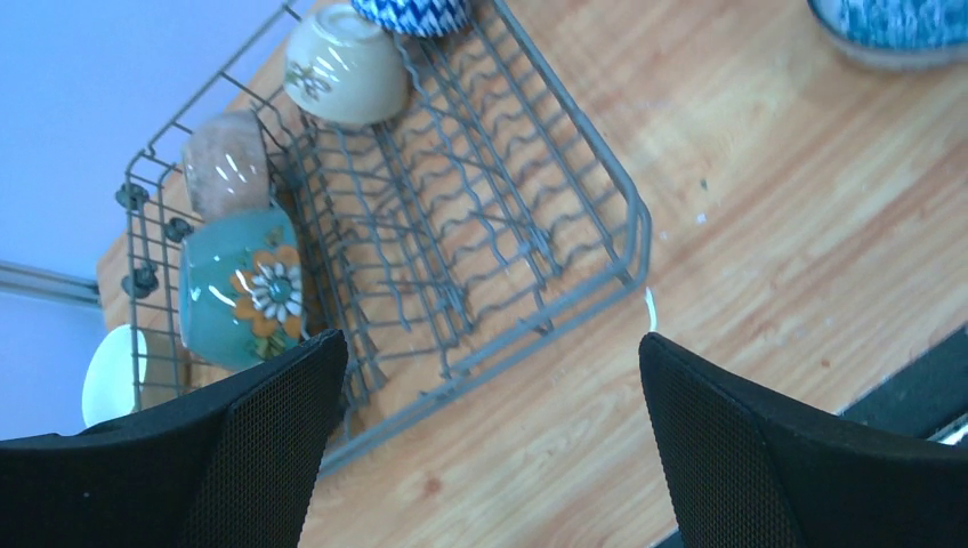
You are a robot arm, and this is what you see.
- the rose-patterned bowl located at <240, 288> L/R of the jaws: Left
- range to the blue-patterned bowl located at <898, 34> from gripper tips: 33 cm
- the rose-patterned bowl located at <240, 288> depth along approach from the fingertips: 15 cm
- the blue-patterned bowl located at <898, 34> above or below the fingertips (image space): Above
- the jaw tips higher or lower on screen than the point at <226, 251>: Lower
